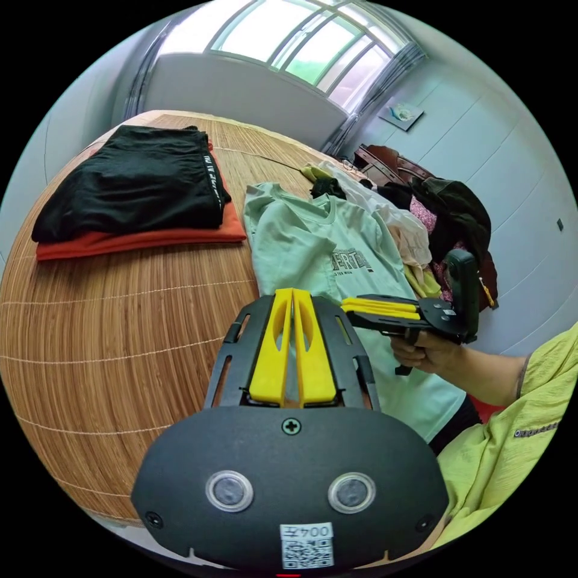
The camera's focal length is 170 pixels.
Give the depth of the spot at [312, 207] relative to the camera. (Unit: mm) approx. 374 mm
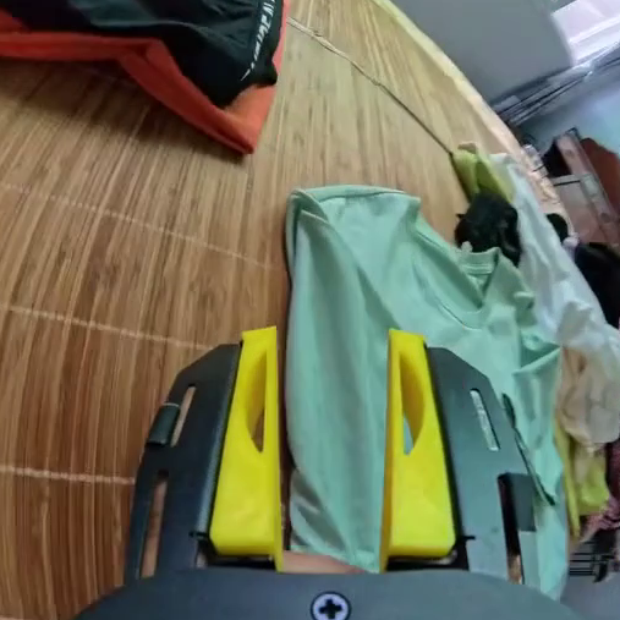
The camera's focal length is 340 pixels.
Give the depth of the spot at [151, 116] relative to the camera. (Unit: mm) approx. 182 mm
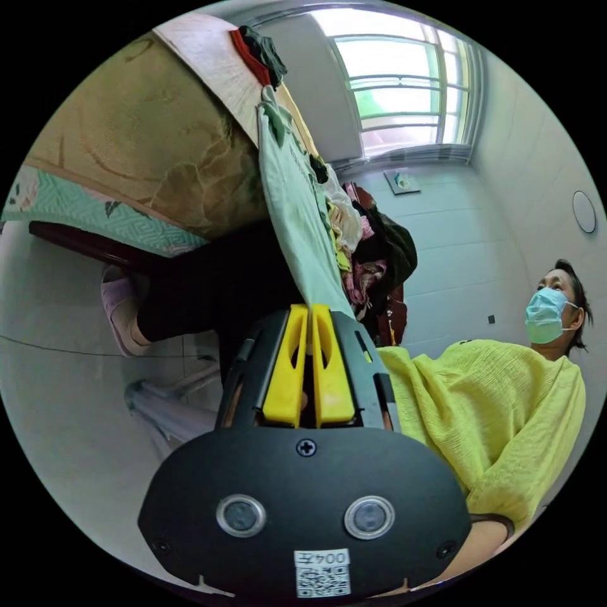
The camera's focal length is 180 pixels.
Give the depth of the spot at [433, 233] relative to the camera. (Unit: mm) approx. 1805 mm
